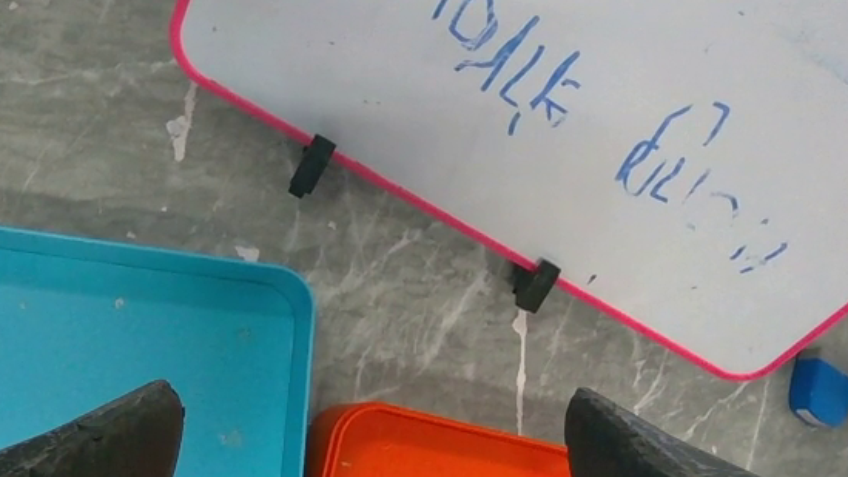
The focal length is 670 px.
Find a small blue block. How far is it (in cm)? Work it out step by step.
Position in the image: (824, 388)
Edges: (792, 371), (847, 414)
Apparent size = √((847 − 792)² + (414 − 371)²) = 70 px
Real size ≈ 5.0 cm
Depth = focal length × real size / apparent size = 670 × 5.0 / 70 = 47.9 cm
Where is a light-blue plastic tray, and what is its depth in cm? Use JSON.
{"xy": [30, 320], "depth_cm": 33.2}
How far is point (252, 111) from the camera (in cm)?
36.4
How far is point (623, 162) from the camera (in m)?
0.360
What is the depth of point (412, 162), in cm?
37.1
